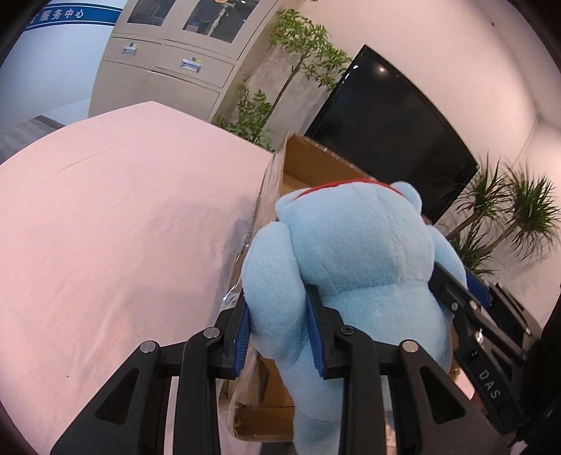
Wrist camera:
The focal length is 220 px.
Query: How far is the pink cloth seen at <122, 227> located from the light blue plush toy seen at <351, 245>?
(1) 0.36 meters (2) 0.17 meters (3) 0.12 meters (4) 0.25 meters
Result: (4)
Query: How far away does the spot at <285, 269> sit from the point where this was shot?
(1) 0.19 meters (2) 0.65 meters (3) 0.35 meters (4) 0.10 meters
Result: (4)
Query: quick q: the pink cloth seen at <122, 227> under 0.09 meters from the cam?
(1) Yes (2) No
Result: (2)
